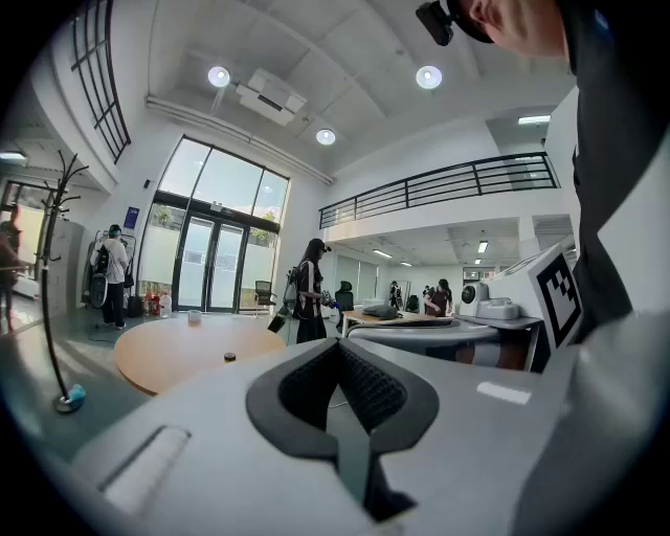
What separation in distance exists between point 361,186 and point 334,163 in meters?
1.603

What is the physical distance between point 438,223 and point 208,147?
5.675 metres

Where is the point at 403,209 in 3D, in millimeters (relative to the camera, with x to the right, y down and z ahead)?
(1420, -1137, 3097)

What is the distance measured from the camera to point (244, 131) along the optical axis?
294.0cm

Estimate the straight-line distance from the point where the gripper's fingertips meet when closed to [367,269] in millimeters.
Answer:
6514

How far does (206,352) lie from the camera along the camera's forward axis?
1.948 feet

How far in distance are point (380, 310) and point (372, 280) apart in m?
4.870

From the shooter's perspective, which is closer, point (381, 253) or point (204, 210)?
point (204, 210)

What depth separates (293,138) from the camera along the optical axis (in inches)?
159.46

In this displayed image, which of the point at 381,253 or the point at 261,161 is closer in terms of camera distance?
the point at 261,161

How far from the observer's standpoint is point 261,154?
3.706 meters

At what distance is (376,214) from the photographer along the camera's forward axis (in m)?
3.580

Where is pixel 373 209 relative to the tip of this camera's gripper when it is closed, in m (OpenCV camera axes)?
(0.898, -1.375, 3.602)

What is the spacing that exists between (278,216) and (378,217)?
2852 millimetres

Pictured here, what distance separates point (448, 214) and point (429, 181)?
876mm

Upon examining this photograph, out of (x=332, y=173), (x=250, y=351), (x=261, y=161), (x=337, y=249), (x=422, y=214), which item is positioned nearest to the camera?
(x=250, y=351)

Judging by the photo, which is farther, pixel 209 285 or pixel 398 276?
pixel 398 276

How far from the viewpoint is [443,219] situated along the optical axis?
2.508m

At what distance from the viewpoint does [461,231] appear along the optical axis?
8.839 ft

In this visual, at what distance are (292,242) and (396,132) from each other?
4.201 meters

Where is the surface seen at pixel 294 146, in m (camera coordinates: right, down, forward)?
(-1.271, -3.607, 4.106)

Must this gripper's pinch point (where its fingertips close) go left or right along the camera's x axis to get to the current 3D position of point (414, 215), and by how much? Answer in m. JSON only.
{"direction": "right", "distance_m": 1.558}

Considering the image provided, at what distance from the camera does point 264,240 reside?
4147 mm

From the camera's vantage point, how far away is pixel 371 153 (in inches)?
155.53

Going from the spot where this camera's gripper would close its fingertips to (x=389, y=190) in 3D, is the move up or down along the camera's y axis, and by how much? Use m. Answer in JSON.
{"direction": "up", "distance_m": 1.807}

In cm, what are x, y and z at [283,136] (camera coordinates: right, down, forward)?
(-157.1, -377.1, 381.1)

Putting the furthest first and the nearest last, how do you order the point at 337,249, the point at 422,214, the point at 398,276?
the point at 398,276 > the point at 337,249 > the point at 422,214
